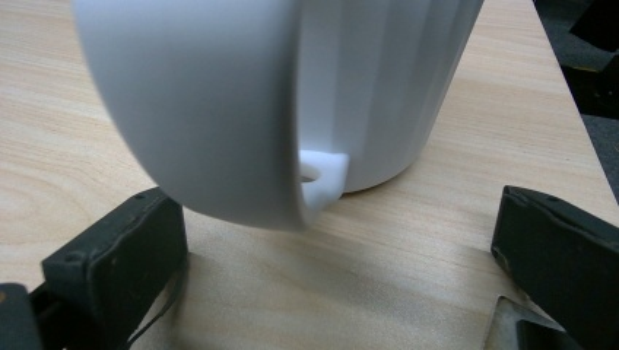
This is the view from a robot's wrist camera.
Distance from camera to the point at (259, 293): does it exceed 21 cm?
No.
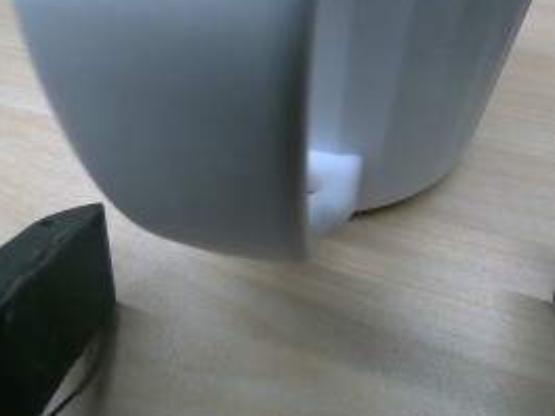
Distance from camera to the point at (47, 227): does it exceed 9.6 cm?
No.
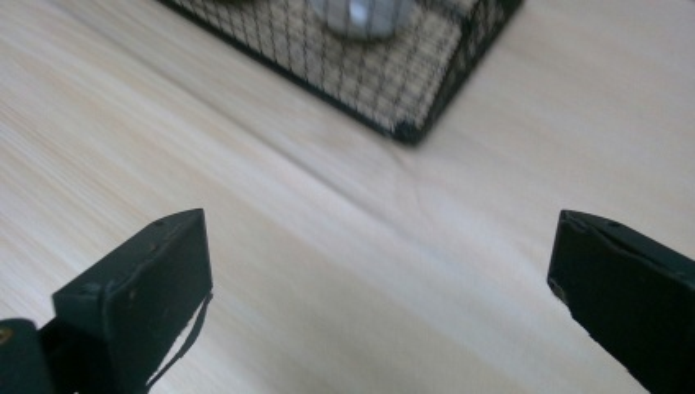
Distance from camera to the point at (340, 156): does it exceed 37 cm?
No.
